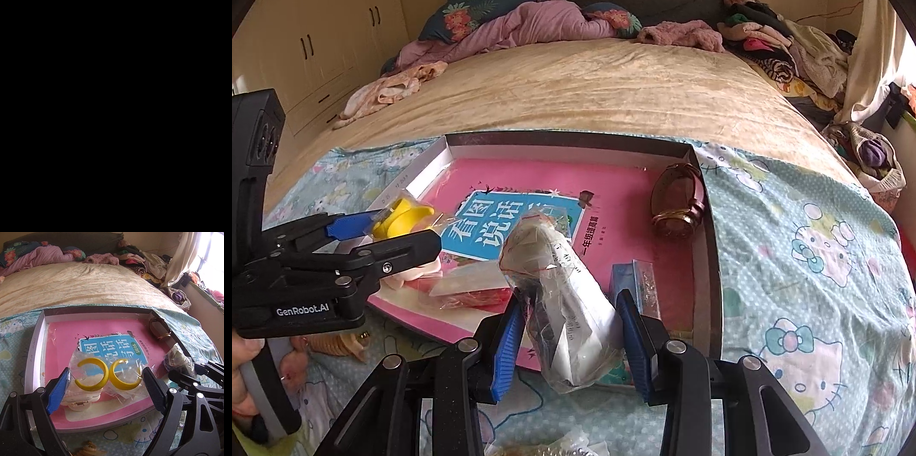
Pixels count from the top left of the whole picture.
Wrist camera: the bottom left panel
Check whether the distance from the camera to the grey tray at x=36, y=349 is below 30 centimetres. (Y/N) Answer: Y
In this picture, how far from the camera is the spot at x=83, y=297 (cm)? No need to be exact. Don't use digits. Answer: thirty-two centimetres
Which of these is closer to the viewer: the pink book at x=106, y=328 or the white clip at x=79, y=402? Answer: the white clip
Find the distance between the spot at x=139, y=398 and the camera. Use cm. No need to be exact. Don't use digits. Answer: fifteen centimetres
